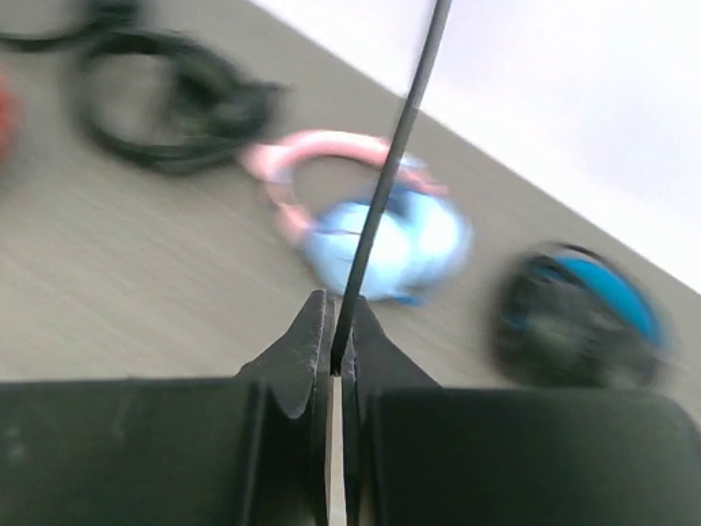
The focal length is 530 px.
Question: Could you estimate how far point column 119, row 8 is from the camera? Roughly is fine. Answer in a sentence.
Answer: It's roughly 52 cm from the lens.

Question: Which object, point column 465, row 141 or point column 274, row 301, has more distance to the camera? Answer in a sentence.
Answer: It would be point column 465, row 141.

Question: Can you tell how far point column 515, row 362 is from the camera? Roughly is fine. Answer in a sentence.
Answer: Its depth is about 47 cm.

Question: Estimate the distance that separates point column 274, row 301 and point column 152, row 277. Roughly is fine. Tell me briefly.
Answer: ~10 cm

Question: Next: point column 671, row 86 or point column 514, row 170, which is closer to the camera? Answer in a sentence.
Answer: The closer one is point column 671, row 86.

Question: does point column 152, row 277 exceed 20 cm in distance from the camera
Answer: yes

